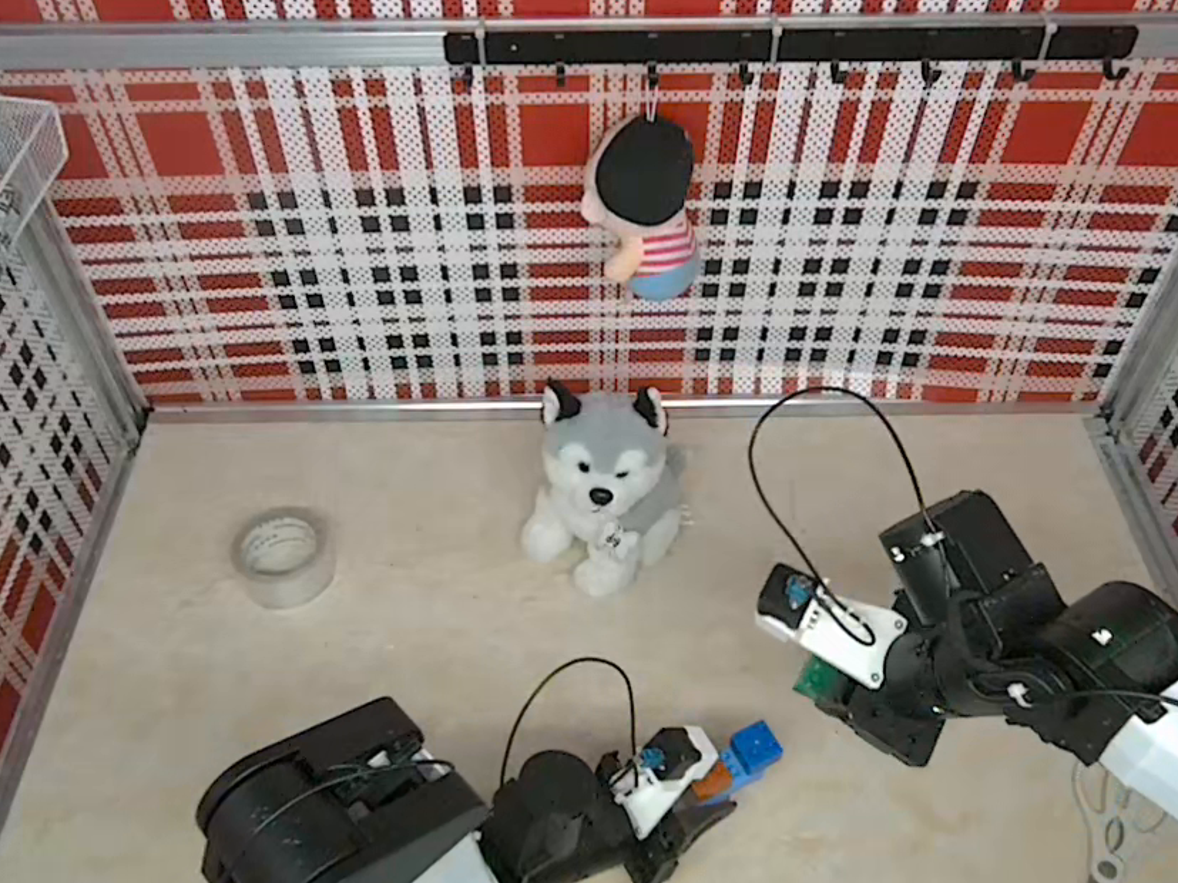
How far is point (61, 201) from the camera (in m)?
1.052
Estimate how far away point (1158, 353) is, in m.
1.179
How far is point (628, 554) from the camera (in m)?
1.029
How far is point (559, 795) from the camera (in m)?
0.738
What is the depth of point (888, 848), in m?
0.904
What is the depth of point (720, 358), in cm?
126.8
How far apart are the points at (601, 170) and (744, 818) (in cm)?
59.3
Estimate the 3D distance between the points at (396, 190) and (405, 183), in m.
0.012
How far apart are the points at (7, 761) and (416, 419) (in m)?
0.577
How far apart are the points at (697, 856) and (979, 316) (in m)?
0.709
